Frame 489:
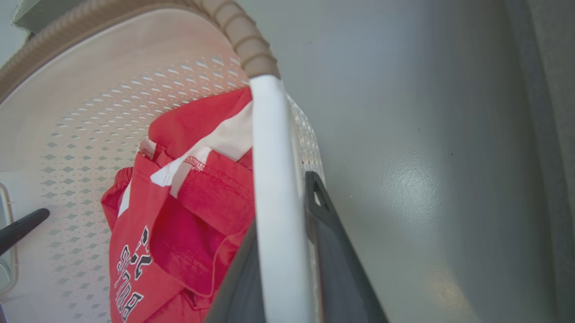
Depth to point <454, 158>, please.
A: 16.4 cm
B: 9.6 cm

A

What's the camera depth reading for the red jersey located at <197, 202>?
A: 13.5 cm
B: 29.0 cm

A

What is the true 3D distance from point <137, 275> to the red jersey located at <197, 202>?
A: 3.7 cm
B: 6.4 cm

B

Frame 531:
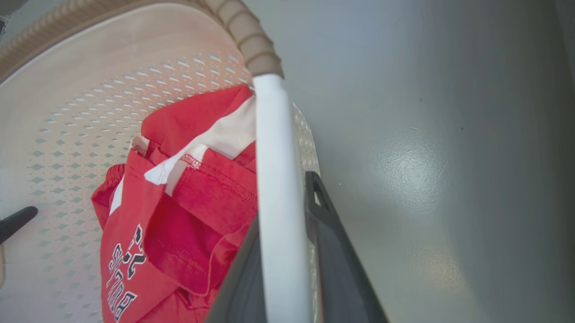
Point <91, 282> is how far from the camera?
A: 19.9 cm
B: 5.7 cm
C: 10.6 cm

A

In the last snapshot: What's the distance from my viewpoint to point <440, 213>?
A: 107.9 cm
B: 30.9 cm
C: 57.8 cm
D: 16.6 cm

D

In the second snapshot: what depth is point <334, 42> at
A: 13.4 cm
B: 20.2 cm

B

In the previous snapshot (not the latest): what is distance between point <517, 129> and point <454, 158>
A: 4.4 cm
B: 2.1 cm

A

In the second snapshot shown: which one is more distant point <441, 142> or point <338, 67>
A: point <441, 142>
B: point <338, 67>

B

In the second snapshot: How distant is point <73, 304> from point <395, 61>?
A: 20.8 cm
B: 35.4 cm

B

